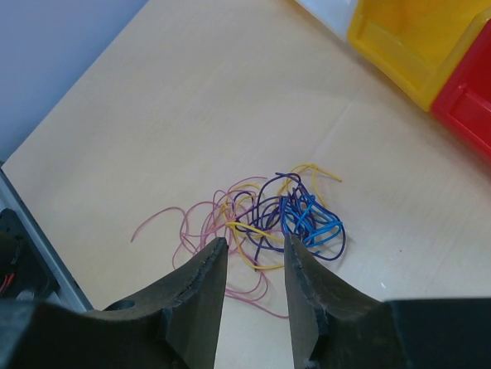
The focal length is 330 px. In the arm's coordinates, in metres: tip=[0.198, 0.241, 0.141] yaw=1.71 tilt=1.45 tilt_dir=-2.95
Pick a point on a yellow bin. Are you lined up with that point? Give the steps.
Yellow bin: pixel (396, 43)
Going straight down, the gripper lands at: (325, 306)
Offset right in the picture ~ 0.095 m
Offset up in the picture ~ 0.184 m
Picture right, in the arm's axes = (cos(yaw), sin(yaw)) = (cos(1.71), sin(1.71)) = (-0.139, 0.990)
Picture up, in the arm's axes = (-sin(yaw), cos(yaw)) = (-0.990, -0.139)
Move = offset right * picture right + offset up * picture up = 0.095 * (-0.139, 0.990) + 0.184 * (-0.990, -0.139) = (-0.195, 0.068) m
Goal = tip + move = (0.198, 0.241) + (-0.195, 0.068) = (0.003, 0.309) m
Length of the move = sqrt((-0.195)**2 + 0.068**2) = 0.207 m
Lined up (within 0.02 m)? 0.207 >= 0.02, so no
